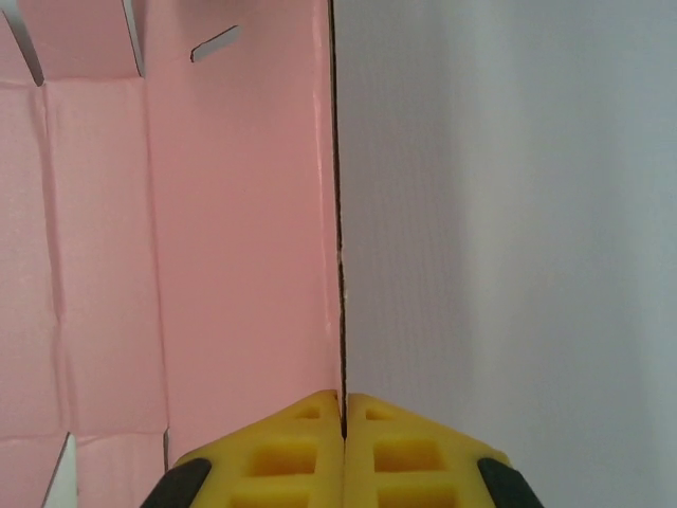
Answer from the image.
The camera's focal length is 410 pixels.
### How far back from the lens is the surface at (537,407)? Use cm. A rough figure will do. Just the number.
21

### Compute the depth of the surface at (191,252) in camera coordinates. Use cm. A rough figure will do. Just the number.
16

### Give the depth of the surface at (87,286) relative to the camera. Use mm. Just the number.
159

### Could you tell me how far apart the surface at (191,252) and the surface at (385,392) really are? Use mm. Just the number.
111

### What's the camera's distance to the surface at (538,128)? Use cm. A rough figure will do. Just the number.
22

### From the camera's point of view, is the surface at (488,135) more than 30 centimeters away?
nope

